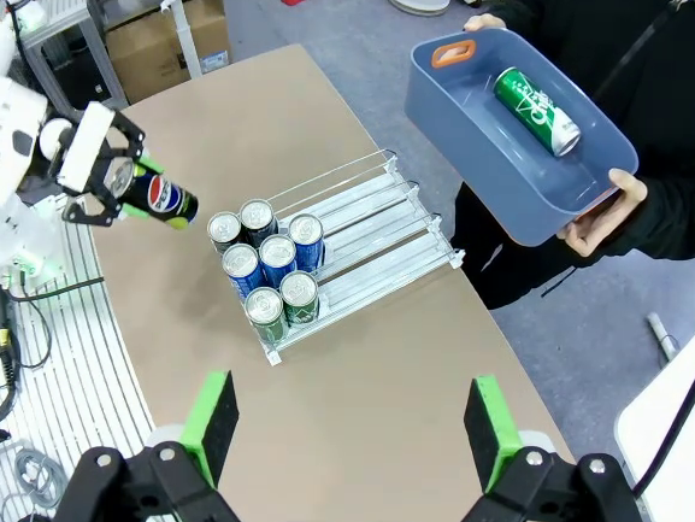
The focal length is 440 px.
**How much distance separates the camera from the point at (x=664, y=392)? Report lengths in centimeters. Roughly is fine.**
roughly 69 centimeters

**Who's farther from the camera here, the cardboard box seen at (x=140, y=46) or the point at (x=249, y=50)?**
the point at (x=249, y=50)

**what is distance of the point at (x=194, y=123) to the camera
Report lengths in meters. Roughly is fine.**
roughly 0.87 meters

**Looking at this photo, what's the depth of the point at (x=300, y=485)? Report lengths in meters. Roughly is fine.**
roughly 0.61 meters

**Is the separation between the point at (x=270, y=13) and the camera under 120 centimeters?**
no

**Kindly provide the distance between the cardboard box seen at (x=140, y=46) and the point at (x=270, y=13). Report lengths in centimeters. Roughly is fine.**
roughly 94 centimeters

